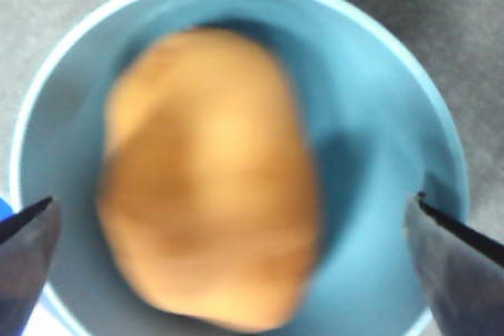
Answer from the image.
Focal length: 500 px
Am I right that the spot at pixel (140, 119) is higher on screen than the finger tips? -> Yes.
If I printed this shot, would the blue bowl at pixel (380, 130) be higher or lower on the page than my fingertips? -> Higher.
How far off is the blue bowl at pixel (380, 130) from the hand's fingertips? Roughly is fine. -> About 6 cm.
